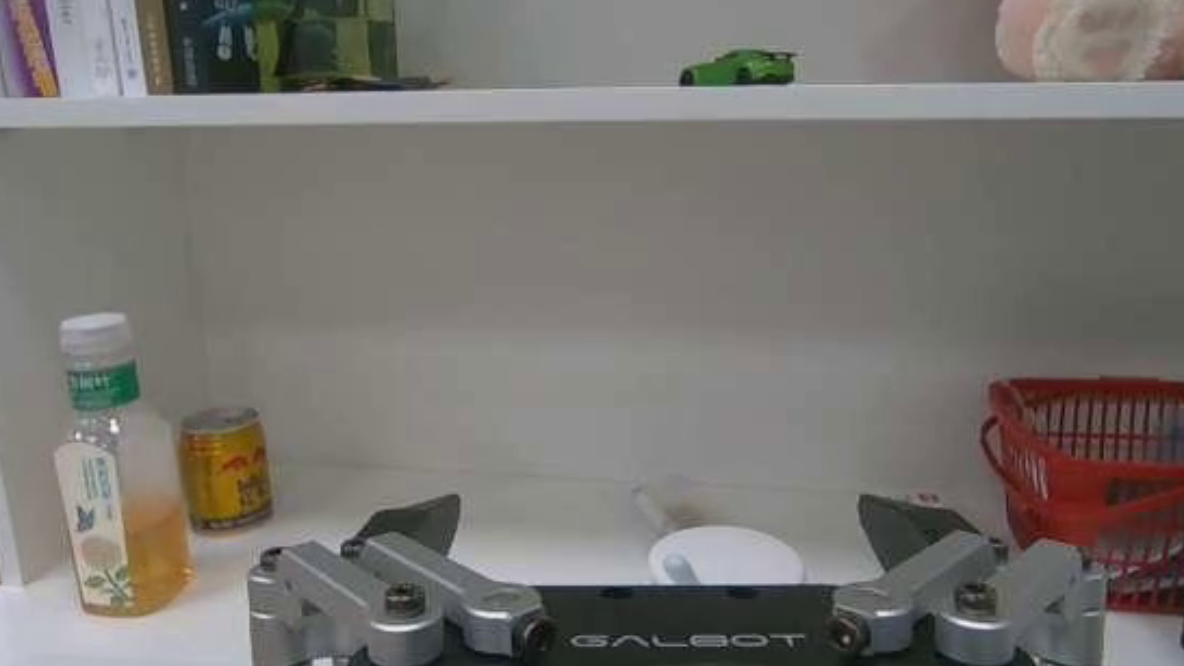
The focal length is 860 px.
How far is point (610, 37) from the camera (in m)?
0.70
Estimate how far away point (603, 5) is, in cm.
69.4
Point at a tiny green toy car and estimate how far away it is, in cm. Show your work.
Position in the image: (736, 66)
Opposite edges: (686, 68), (794, 68)
Apparent span = 794 - 686 = 108 px
Physical span: about 7.3 cm
Distance from the camera = focal length * physical span / apparent span = 860 * 7.3 / 108 = 58.1 cm
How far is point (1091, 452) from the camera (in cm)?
70.0
